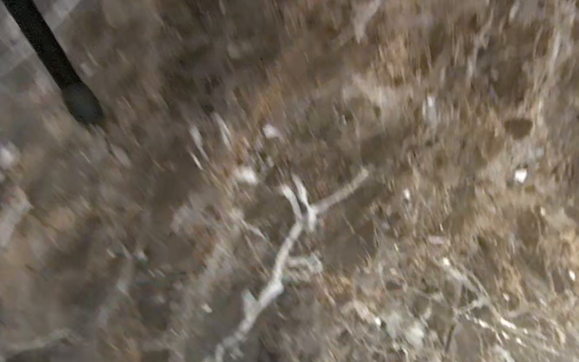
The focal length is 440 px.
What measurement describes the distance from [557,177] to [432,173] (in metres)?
0.074

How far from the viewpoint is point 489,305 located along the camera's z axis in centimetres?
22.1

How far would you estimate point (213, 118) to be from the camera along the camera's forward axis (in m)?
0.314

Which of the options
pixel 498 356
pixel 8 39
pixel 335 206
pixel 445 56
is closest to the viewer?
pixel 498 356

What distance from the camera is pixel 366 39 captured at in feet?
1.016

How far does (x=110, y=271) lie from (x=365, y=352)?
0.160 meters

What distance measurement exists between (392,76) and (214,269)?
0.161m

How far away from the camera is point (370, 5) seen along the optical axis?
320mm

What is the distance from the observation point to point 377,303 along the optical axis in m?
0.238

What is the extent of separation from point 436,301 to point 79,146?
0.250m

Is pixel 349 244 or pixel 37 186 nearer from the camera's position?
pixel 349 244

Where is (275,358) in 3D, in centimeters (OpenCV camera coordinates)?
(-0.7, 9.2, 24.1)

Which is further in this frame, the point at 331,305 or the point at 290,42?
the point at 290,42

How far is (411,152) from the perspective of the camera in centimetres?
26.9

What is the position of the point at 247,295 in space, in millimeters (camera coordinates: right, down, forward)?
(-23, 63, 260)

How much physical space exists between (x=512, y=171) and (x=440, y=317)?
9.4cm

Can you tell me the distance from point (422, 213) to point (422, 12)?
0.452ft

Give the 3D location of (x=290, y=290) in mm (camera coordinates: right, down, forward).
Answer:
(2, 59, 255)

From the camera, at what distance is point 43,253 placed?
305 millimetres

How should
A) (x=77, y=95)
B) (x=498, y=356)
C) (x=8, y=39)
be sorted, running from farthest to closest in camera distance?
1. (x=8, y=39)
2. (x=77, y=95)
3. (x=498, y=356)

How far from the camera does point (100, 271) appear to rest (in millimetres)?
290

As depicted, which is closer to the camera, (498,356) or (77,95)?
(498,356)

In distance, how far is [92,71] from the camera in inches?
13.91
